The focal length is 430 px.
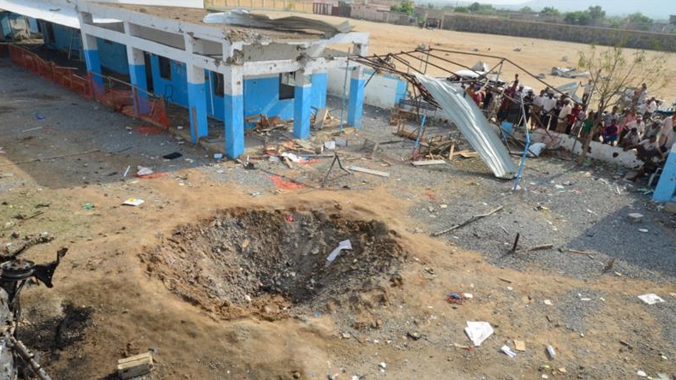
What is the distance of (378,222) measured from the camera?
8.75 m

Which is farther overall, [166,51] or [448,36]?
[448,36]

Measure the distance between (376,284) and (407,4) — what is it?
66069mm

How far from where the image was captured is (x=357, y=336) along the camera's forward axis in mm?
6261

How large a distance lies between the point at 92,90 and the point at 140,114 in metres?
3.49

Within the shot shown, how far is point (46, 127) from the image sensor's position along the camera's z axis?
13.5 meters

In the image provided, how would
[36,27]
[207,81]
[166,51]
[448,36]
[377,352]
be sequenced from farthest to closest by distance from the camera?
[448,36] > [36,27] > [207,81] > [166,51] > [377,352]

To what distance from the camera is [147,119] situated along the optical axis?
1436 cm

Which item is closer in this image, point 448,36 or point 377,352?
point 377,352

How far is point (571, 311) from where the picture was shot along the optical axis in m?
6.91

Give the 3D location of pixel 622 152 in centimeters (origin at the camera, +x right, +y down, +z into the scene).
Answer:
(858, -112, 1300)

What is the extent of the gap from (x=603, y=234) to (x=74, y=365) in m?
9.95

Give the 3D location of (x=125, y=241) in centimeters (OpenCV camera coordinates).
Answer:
(-376, 92, 766)

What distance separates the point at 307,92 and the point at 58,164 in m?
6.96

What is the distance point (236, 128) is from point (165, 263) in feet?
17.5

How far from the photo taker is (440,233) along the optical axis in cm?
897

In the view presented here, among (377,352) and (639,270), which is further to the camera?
(639,270)

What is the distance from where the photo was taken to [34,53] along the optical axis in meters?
21.9

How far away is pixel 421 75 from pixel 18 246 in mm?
10602

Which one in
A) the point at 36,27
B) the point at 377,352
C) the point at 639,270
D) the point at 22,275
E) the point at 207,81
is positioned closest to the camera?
the point at 22,275

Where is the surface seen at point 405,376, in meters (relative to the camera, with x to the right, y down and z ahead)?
(0.88, 2.42, 5.60)

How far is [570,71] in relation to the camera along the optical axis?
32040 millimetres

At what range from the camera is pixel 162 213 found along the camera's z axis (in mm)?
8894
